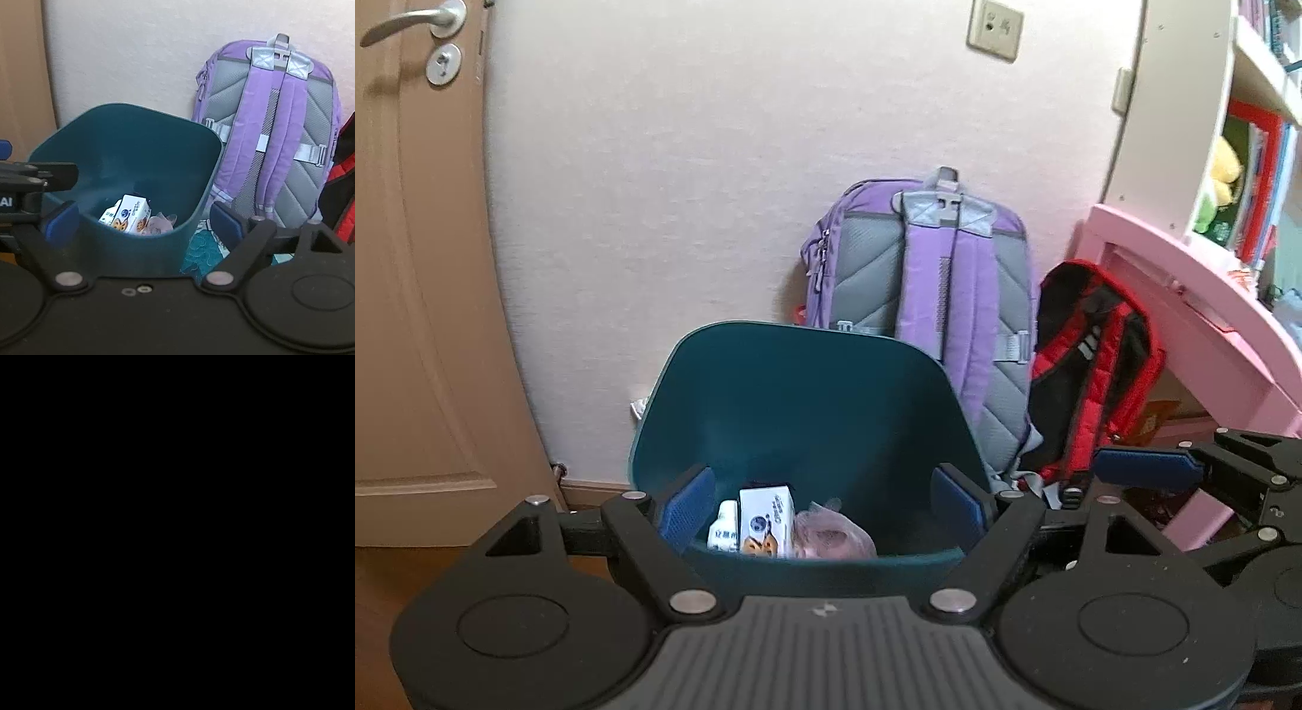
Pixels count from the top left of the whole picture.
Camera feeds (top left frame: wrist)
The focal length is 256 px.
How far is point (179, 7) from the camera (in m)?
0.546
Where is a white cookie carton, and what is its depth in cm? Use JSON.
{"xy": [132, 214], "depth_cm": 46.0}
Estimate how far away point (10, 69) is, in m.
0.680
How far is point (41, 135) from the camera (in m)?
0.820
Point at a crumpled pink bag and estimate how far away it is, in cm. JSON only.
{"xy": [161, 223], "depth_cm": 46.1}
